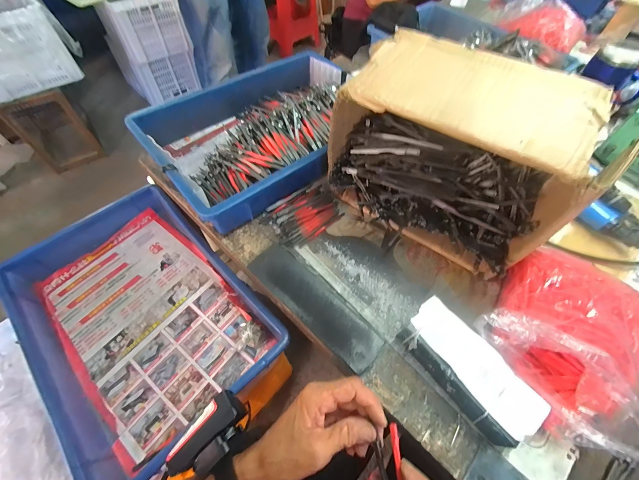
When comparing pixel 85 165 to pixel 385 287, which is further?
pixel 85 165

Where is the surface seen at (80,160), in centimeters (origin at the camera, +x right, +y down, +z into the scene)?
(-108.9, -36.1, 127.5)

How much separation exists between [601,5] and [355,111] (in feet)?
3.94

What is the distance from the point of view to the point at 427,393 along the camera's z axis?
339 millimetres

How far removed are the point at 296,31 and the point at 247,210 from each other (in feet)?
7.05

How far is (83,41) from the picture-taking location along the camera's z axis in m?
1.44

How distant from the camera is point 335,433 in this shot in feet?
0.77

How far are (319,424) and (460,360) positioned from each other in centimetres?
18.2

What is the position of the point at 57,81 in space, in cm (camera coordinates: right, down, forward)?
(-106.6, -64.3, 113.7)

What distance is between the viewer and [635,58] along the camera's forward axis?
22.50 inches

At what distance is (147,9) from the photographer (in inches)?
50.24

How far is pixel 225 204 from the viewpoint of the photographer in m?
0.39

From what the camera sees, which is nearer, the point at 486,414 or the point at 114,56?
the point at 486,414

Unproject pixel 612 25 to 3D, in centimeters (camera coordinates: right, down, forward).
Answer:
(86.9, -63.8, 83.1)

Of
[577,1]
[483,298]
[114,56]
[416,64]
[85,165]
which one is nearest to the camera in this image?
[416,64]

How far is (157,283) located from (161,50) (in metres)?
1.46

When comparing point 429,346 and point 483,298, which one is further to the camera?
point 483,298

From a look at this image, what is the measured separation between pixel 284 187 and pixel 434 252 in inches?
10.37

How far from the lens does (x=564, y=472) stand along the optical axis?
0.30 meters

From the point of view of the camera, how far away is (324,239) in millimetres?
453

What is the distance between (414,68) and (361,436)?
37.9 centimetres

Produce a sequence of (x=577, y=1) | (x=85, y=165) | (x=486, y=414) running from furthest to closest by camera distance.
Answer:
(x=85, y=165), (x=577, y=1), (x=486, y=414)

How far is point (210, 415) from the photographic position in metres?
0.26
